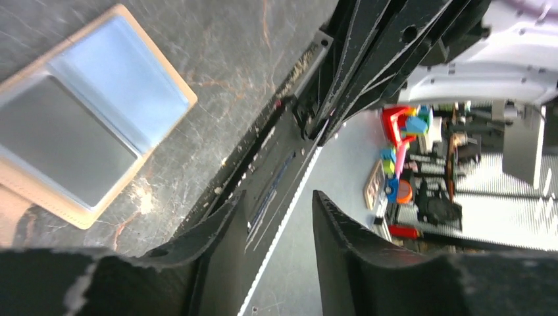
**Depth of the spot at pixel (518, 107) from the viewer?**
Maybe 0.880 meters.

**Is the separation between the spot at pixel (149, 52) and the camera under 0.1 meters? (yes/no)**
no

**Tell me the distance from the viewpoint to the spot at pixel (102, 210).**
The camera is 0.229 meters from the spot at pixel (102, 210).

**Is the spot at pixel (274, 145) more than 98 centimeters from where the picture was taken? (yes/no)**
no

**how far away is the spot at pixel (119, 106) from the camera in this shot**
The spot at pixel (119, 106) sits about 0.232 meters away.

